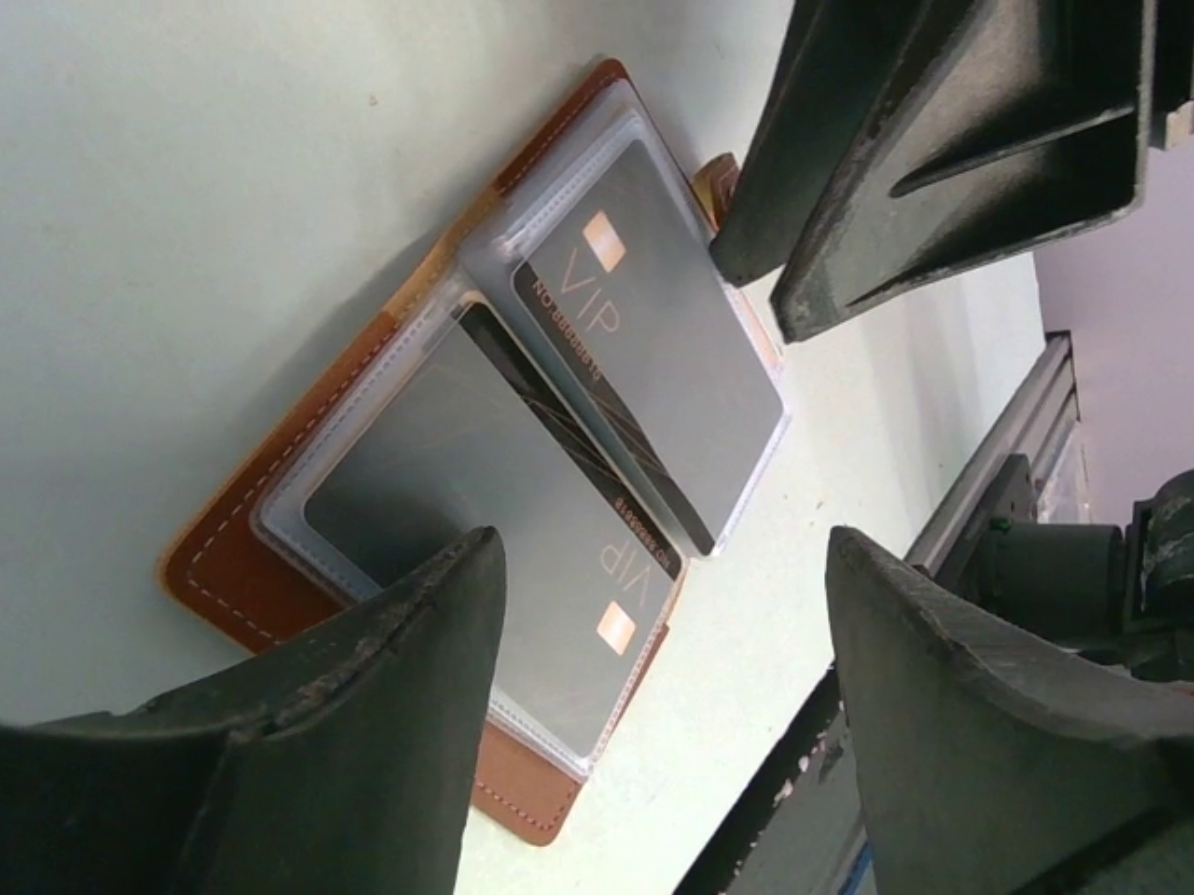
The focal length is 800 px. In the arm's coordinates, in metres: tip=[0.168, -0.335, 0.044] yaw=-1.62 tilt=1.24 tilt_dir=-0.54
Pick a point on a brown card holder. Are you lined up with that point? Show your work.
Brown card holder: pixel (230, 578)
Where the gripper would land if lowered straight down: (557, 545)
Gap right in the image ≈ -0.062 m
Gap up in the image ≈ -0.004 m
Image right, in the arm's axes = (cos(yaw), sin(yaw)) = (cos(-1.62), sin(-1.62)) = (-0.049, -0.999)
Image up, in the arm's axes = (-sin(yaw), cos(yaw)) = (0.999, -0.049)
Move = gap right × image right + gap up × image up = -0.062 × (-0.049, -0.999) + (-0.004) × (0.999, -0.049) = (-0.001, 0.062) m
Target = tip + move = (0.168, -0.335) + (-0.001, 0.062) = (0.167, -0.273) m
Distance to move = √((-0.001)² + 0.062²) = 0.062 m
Lined up (within 0.02 m)? 0.062 ≥ 0.02, so no
